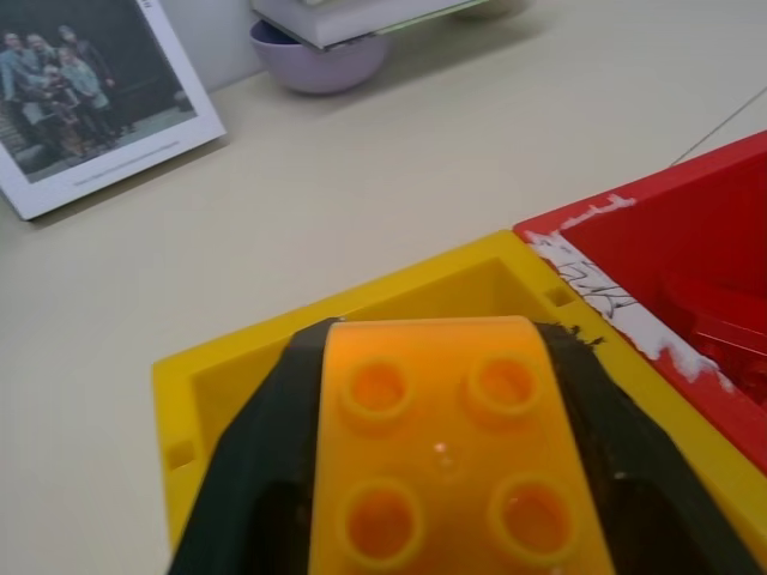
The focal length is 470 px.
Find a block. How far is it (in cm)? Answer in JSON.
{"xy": [451, 472], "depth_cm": 6.2}
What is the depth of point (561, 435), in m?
0.066
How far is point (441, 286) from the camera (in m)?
0.143
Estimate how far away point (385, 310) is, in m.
0.142
